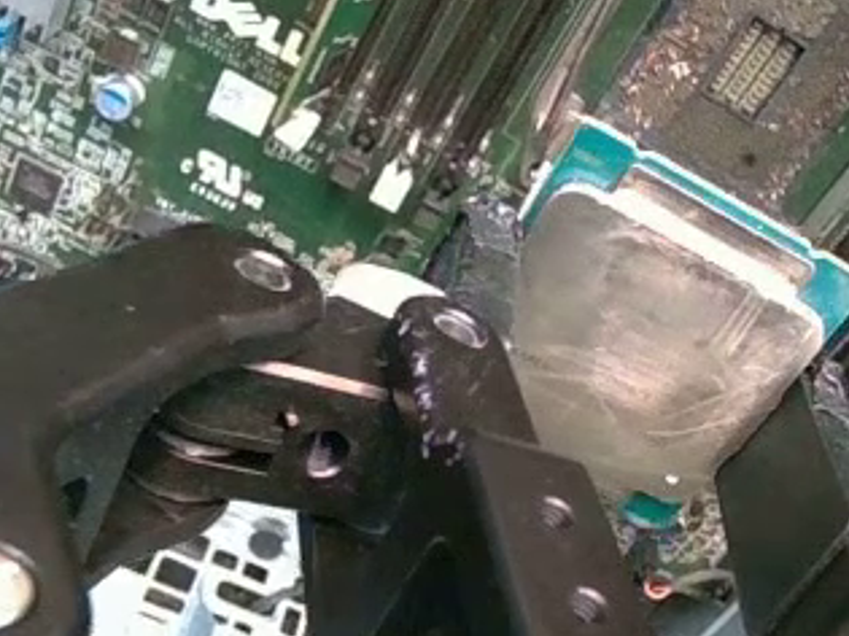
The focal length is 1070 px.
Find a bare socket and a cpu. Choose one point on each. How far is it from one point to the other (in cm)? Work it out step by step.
Bare socket: pixel (766, 30), depth ~ 23.1 cm
Cpu: pixel (656, 319), depth ~ 14.1 cm
Difference across the image ~ 7.6 cm
Depth difference = 23.1 - 14.1 = 9.0 cm
Straight-line distance = sqrt(difference across the image**2 + depth difference**2) = sqrt(7.6**2 + 9.0**2) = 11.8 cm
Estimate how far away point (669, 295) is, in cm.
13.9
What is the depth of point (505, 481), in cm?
8.6
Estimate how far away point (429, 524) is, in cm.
9.1
